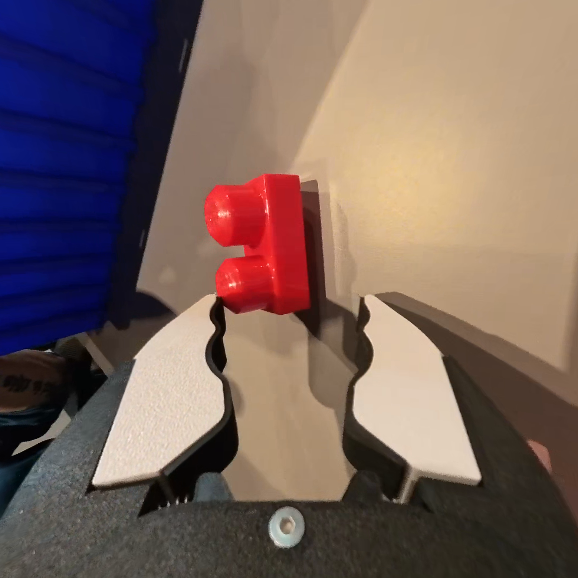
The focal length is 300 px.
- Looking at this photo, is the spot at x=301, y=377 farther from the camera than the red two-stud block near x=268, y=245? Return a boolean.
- True
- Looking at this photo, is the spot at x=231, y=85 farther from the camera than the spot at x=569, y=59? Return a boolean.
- True
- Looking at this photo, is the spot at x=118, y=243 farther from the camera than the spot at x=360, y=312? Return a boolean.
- True
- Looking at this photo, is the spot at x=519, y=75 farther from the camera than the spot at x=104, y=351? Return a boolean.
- False
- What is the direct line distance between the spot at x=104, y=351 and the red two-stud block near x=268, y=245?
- Around 286 mm.
